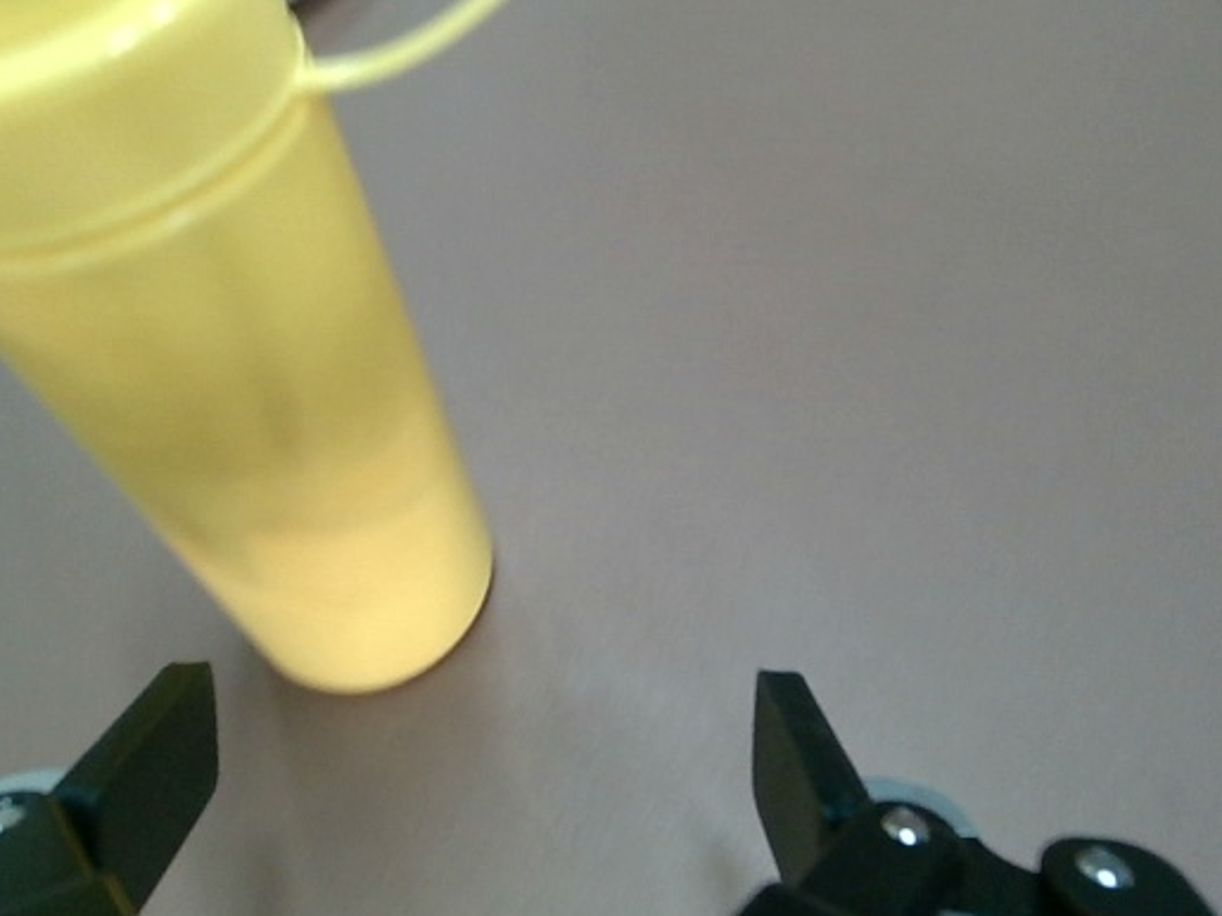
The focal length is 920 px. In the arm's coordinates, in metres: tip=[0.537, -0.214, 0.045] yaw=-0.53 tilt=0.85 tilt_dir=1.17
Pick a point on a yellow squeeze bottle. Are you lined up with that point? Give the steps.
Yellow squeeze bottle: pixel (51, 62)
Where the gripper would land, going straight down: (537, 778)
Offset right in the picture ≈ -0.027 m
Offset up in the picture ≈ 0.026 m
Picture right, in the arm's axes = (cos(yaw), sin(yaw)) = (cos(-0.53), sin(-0.53)) = (0.863, -0.506)
Picture up, in the arm's axes = (-sin(yaw), cos(yaw)) = (0.506, 0.863)
Move = offset right × picture right + offset up × picture up = -0.027 × (0.863, -0.506) + 0.026 × (0.506, 0.863) = (-0.010, 0.036) m
Goal = tip + move = (0.537, -0.214) + (-0.010, 0.036) = (0.527, -0.178) m
Distance to move = √((-0.010)² + 0.036²) = 0.037 m
Lined up (within 0.02 m)? 0.037 ≥ 0.02, so no
